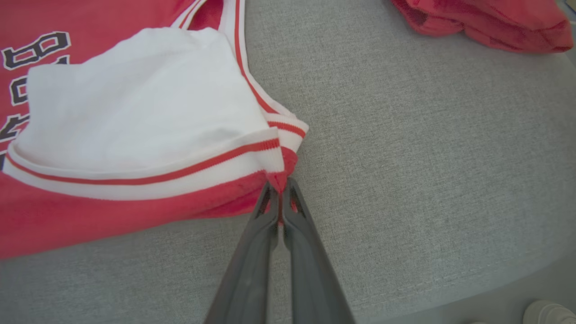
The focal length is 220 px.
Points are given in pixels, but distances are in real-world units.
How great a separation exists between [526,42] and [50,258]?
1.229 feet

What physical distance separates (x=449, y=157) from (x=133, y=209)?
8.05 inches

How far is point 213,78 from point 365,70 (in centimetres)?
10.8

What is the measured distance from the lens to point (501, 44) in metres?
0.168

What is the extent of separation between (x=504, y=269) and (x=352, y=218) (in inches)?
4.10

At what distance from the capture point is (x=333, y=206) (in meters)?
0.142

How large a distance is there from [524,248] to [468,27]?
164 millimetres

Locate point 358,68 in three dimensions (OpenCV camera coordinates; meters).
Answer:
(0.052, -0.083, 0.163)

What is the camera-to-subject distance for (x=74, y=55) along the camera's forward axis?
0.157 metres

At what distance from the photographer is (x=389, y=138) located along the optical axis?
0.151 metres

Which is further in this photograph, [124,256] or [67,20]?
[67,20]

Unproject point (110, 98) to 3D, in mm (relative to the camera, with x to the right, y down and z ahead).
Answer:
(-109, -50, 132)

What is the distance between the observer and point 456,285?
0.437ft

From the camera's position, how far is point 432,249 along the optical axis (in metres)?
0.138

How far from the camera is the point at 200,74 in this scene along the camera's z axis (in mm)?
137

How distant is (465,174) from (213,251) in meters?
0.174

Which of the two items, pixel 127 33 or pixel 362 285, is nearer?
pixel 362 285

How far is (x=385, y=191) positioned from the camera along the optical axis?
144mm

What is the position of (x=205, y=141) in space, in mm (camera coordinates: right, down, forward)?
(-44, -21, 118)

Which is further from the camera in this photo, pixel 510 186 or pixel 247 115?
pixel 510 186

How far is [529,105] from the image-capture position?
159 mm
